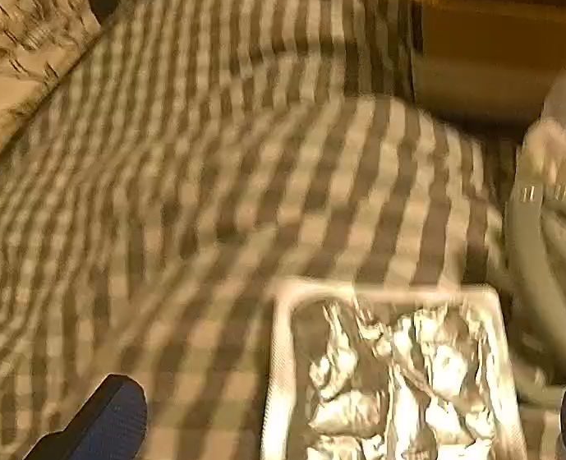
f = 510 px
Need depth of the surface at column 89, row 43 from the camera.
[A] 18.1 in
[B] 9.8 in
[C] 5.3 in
[A]
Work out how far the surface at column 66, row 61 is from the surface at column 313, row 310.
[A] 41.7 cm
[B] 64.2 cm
[A]
